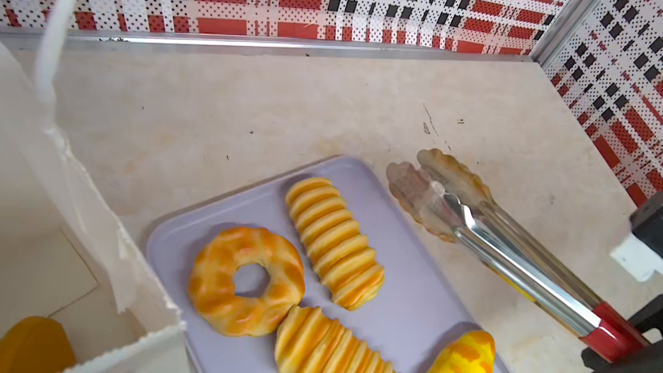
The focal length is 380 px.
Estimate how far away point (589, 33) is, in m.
0.782
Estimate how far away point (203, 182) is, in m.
0.418
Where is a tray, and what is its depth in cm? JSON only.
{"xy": [417, 315], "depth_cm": 42.8}
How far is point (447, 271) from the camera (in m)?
0.477
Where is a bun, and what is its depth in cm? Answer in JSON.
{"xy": [346, 266], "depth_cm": 38.5}
